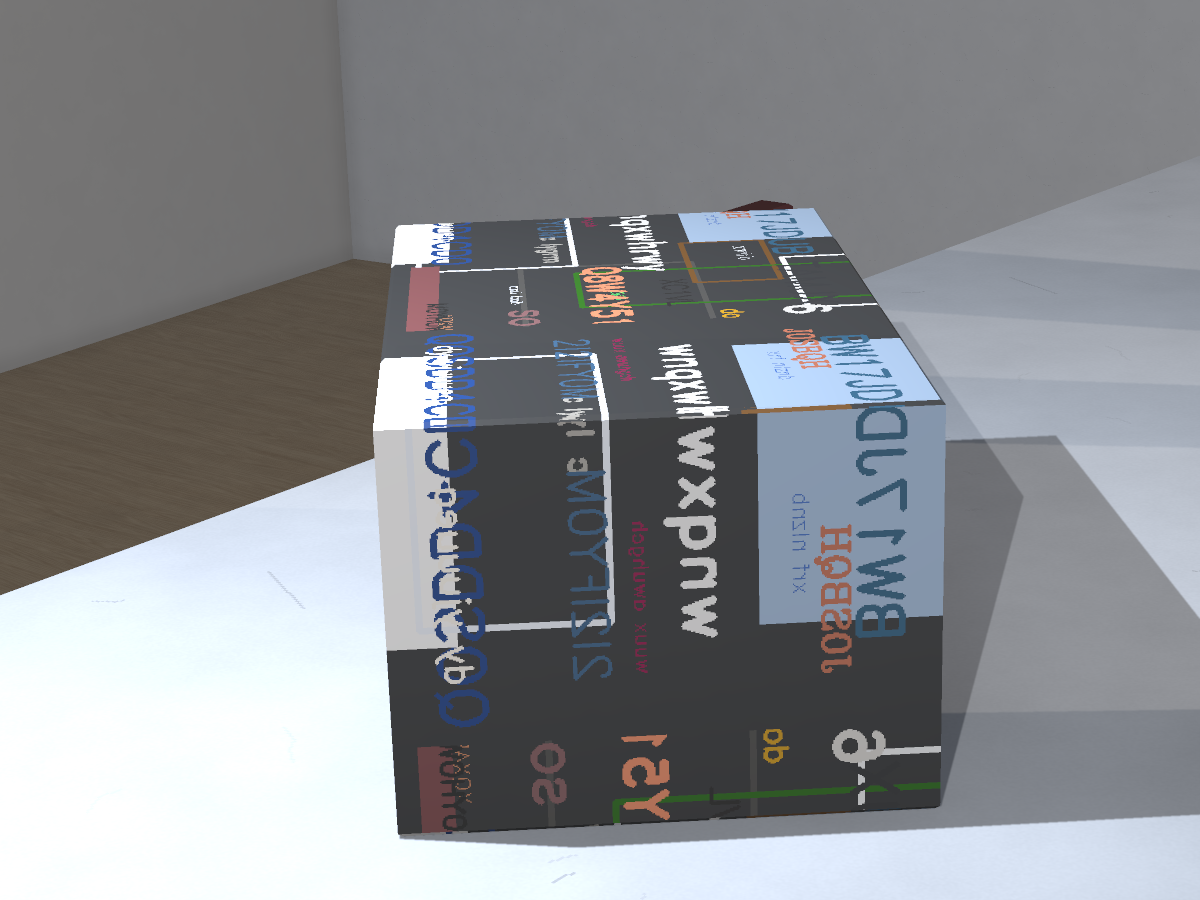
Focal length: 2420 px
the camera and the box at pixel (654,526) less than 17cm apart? No
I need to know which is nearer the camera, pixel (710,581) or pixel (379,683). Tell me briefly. Pixel (710,581), I think.
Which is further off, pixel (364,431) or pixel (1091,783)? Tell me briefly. pixel (364,431)
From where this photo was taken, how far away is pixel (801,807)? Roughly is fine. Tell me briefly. Approximately 42cm.
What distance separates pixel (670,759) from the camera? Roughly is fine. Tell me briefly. Depth: 41cm.
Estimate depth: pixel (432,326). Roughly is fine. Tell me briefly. Looks like 45cm.
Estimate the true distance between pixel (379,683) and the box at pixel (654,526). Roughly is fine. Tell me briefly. I get 10cm.
